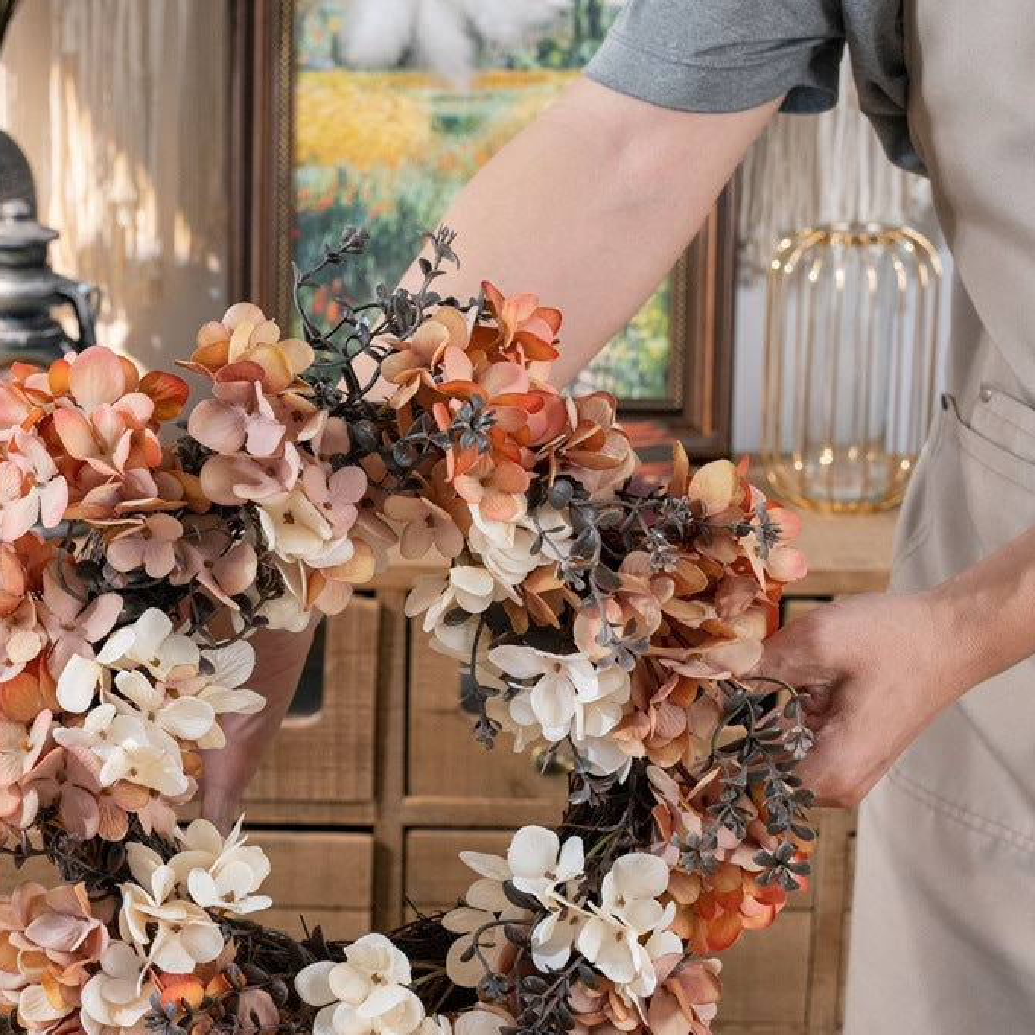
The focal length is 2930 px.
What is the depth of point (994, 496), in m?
1.470
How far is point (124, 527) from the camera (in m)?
1.191
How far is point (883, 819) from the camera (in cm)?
154.9
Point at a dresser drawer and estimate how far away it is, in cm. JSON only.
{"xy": [745, 964], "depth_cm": 206.4}
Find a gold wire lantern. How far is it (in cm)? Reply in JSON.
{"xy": [848, 366], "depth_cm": 214.2}
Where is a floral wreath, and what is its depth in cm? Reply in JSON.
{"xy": [174, 664], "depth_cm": 120.7}
